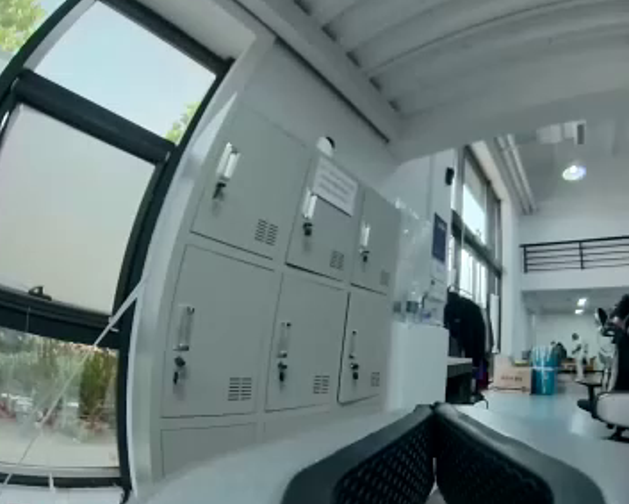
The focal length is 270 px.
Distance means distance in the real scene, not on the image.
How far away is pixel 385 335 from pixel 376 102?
5.443 ft

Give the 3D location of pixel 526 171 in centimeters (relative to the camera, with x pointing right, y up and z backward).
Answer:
(464.3, 201.0, -474.6)

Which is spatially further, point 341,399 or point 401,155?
point 401,155

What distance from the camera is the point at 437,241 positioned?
8.083 feet

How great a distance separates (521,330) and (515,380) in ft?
4.989

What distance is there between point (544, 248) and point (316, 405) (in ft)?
21.347

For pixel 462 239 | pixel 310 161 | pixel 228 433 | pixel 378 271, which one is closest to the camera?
pixel 228 433

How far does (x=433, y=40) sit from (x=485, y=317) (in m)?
2.665

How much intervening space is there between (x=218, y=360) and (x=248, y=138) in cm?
63.6

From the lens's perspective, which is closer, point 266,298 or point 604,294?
point 266,298

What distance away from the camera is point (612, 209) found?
11.394ft

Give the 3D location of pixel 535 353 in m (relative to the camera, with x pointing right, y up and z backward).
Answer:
(3.700, -1.811, -3.381)

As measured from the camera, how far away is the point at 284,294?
871 millimetres

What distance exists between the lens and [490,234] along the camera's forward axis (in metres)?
4.761

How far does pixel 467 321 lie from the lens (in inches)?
93.73

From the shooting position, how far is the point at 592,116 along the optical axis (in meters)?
0.982

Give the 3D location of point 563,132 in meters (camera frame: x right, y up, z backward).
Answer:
(4.491, 2.520, -3.457)

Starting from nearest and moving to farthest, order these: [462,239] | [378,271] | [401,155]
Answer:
[378,271], [401,155], [462,239]

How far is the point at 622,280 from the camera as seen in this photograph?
316.6 centimetres

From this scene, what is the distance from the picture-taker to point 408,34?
4.487ft

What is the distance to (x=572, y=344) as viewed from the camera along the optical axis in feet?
13.293

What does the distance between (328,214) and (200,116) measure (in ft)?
3.364
